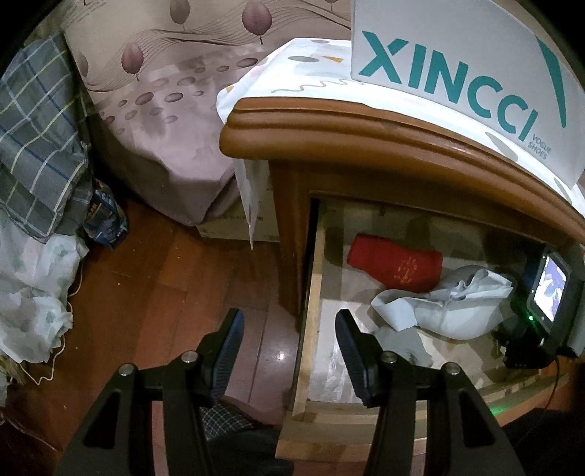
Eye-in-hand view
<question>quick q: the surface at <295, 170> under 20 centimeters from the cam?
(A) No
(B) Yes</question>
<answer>B</answer>
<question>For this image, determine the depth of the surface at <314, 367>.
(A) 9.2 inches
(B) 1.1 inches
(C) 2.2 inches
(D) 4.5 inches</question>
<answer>A</answer>
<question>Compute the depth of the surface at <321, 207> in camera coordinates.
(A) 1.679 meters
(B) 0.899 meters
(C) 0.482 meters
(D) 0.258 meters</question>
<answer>D</answer>
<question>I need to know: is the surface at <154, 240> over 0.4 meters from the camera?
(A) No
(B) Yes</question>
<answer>B</answer>
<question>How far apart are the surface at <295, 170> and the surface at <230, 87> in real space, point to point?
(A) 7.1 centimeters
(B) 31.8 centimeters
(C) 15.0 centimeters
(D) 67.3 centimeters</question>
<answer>B</answer>
